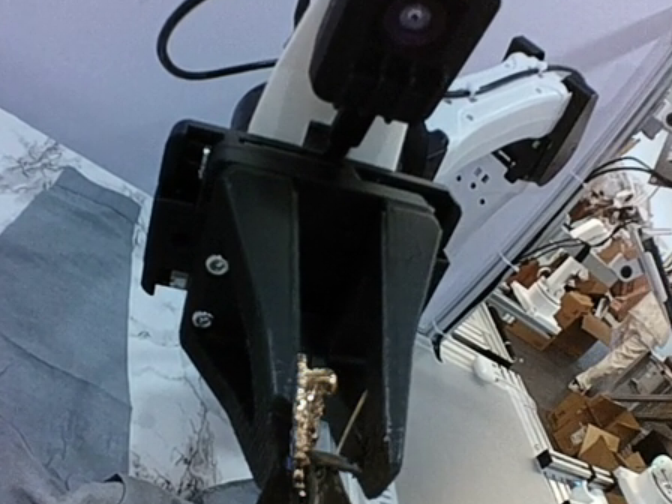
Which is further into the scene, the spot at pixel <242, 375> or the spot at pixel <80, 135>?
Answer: The spot at pixel <80, 135> is further.
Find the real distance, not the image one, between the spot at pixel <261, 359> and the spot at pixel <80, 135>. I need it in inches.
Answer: Around 27.4 inches, point to point.
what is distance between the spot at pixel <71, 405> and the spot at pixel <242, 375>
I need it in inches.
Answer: My estimate is 11.4 inches.
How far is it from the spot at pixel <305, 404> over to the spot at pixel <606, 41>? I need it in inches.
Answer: 30.5 inches or so.
